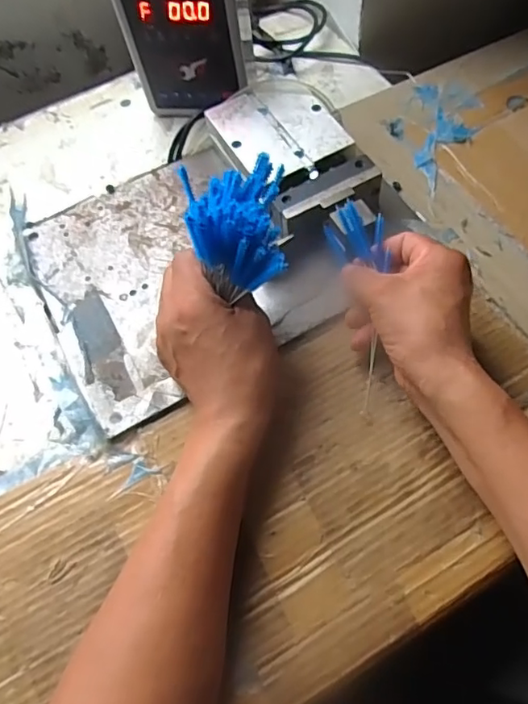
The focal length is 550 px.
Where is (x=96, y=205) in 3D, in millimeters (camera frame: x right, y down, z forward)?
(-156, -138, 524)

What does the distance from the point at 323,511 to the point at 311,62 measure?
49.1cm

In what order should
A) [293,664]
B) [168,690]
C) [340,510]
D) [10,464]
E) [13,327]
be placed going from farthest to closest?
[13,327]
[10,464]
[340,510]
[293,664]
[168,690]

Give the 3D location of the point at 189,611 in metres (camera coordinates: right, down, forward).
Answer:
(-0.042, 0.147, 0.322)

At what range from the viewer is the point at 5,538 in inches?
15.69

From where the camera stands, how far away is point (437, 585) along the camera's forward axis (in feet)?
1.179

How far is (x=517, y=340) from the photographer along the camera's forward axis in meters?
0.425

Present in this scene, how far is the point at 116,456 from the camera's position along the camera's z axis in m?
0.417

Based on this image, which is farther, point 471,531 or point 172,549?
point 471,531

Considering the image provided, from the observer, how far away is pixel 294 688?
0.344m

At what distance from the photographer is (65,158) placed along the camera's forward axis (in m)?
0.574

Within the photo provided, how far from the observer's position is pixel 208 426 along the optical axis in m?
0.366

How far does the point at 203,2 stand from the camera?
472mm

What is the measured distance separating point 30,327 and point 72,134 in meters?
0.236

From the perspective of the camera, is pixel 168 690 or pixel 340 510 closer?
pixel 168 690

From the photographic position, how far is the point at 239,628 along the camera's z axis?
1.180 feet

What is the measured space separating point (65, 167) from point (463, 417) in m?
0.460

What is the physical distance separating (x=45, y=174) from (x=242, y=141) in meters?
0.215

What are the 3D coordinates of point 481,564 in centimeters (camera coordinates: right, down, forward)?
(14.3, 13.9, 36.1)

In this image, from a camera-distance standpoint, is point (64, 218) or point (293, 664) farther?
point (64, 218)

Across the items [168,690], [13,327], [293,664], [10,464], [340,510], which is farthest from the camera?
[13,327]

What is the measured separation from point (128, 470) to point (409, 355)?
0.217m

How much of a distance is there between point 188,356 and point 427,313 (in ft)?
0.527
